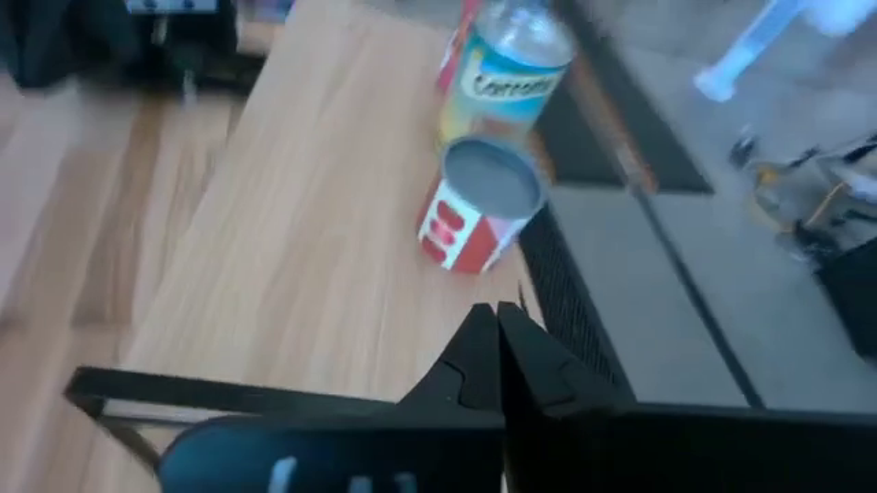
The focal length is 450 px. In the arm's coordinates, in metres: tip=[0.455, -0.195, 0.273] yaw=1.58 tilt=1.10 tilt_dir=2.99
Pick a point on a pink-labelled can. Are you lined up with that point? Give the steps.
Pink-labelled can: at (485, 199)
Going straight down, the gripper lands at: (386, 465)
Offset right in the image ≈ 0.029 m
Offset up in the image ≈ 0.117 m
Image right, in the arm's axes = (cos(yaw), sin(yaw)) = (cos(1.58), sin(1.58)) = (-0.009, 1.000)
Image up, in the arm's axes = (-sin(yaw), cos(yaw)) = (-1.000, -0.009)
Move = offset right * image right + offset up * image up = 0.029 * (-0.009, 1.000) + 0.117 * (-1.000, -0.009) = (-0.117, 0.028) m
New position = tip + move = (0.455, -0.195) + (-0.117, 0.028) = (0.338, -0.167) m
Length of the move = sqrt((-0.117)^2 + 0.028^2) = 0.120 m
Lined up (within 0.02 m)? 0.120 >= 0.02, so no
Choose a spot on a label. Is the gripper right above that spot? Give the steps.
Label: at (500, 88)
Going straight down, the gripper lands at: (386, 465)
Offset right in the image ≈ 0.036 m
Offset up in the image ≈ 0.199 m
Image right, in the arm's axes = (cos(yaw), sin(yaw)) = (cos(1.58), sin(1.58)) = (-0.009, 1.000)
Image up, in the arm's axes = (-sin(yaw), cos(yaw)) = (-1.000, -0.009)
Move = offset right * image right + offset up * image up = 0.036 * (-0.009, 1.000) + 0.199 * (-1.000, -0.009) = (-0.199, 0.034) m
New position = tip + move = (0.455, -0.195) + (-0.199, 0.034) = (0.256, -0.161) m
Length of the move = sqrt((-0.199)^2 + 0.034^2) = 0.202 m
Lined up (within 0.02 m)? 0.202 >= 0.02, so no
